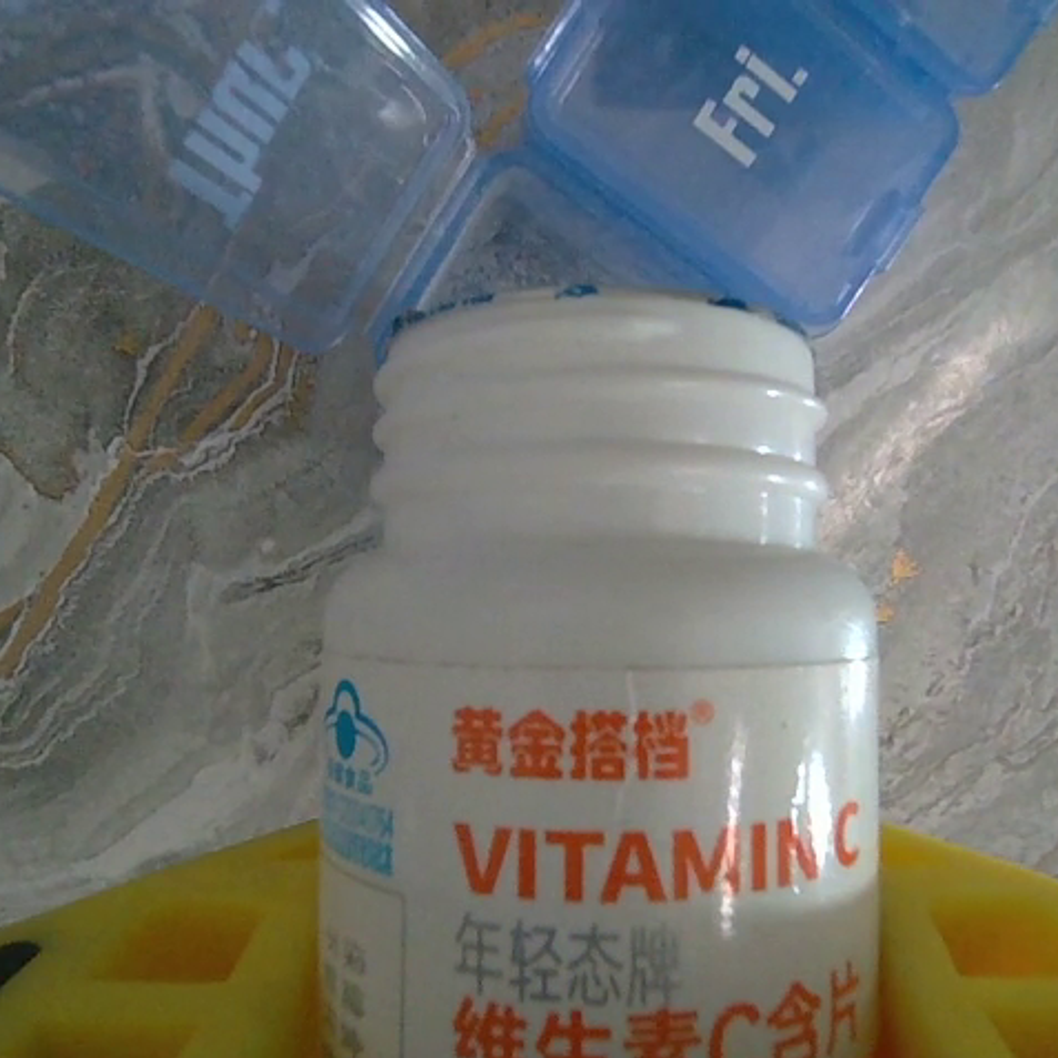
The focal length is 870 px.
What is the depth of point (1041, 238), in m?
0.116
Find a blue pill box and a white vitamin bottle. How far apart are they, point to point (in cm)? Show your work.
Blue pill box: at (739, 134), depth ≈ 8.5 cm
White vitamin bottle: at (606, 733), depth ≈ 5.3 cm
Difference across the image ≈ 5.3 cm
Depth difference = 8.5 − 5.3 = 3.2 cm
Total distance = √(difference across the image² + depth difference²) = √(5.3² + 3.2²) = 6.2 cm
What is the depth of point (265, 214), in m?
0.100
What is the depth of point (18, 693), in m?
0.108
